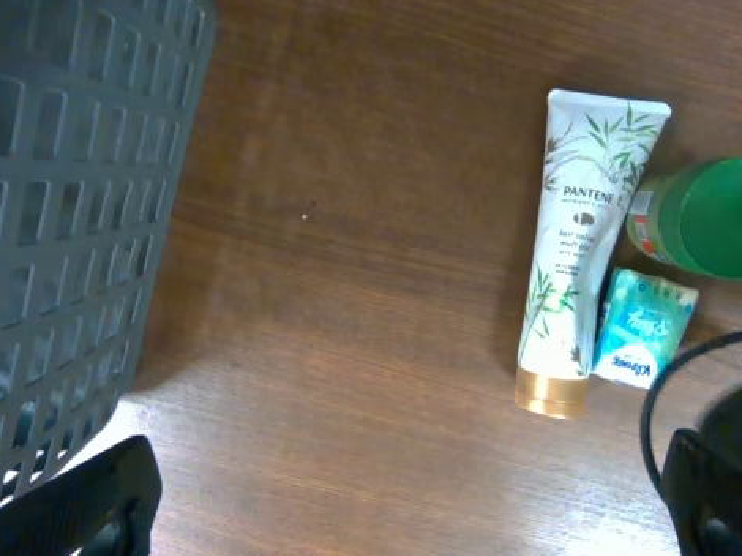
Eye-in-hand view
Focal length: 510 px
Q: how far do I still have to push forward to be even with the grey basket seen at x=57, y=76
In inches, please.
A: 5.5
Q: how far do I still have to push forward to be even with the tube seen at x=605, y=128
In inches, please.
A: 10.4
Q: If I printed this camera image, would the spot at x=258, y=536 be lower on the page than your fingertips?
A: Yes.
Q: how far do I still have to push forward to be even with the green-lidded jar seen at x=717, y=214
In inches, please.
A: 7.5
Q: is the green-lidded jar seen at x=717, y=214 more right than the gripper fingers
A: Yes.
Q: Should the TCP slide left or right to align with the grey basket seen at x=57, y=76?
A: left
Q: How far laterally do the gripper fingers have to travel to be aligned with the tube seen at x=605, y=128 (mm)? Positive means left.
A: -121
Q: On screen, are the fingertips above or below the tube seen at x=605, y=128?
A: Below.
